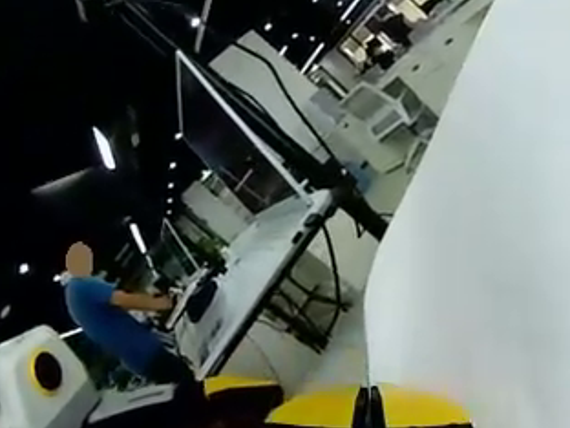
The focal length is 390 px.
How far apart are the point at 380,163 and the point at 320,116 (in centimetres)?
79.9

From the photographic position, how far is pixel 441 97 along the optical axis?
2525mm

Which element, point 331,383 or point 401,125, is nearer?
point 331,383

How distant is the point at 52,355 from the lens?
188 millimetres

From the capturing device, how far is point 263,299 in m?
0.409

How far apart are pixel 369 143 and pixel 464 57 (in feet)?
4.468

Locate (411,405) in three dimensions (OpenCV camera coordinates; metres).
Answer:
(0.032, 0.051, 0.089)

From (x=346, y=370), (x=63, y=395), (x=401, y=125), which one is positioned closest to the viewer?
(x=63, y=395)

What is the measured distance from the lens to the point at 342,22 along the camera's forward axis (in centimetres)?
512.7

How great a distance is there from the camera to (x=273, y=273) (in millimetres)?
418

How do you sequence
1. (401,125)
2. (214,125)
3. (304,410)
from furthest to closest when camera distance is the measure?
(401,125), (214,125), (304,410)

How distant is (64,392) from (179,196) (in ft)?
19.159

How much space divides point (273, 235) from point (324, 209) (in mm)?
108

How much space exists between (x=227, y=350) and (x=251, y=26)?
206.03 inches

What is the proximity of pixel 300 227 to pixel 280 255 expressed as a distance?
0.039 metres

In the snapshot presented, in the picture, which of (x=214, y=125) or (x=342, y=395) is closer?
(x=342, y=395)

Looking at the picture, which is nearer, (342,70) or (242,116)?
(242,116)

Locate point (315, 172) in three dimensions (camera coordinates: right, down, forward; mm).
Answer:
(45, -62, 582)

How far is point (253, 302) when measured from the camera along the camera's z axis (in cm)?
40.7

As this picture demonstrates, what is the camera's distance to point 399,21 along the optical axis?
14.661ft

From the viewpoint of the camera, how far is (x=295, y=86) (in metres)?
4.577

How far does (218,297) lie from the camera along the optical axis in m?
0.627

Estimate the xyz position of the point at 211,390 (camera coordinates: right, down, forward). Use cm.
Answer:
(-5.0, 10.9, 22.2)
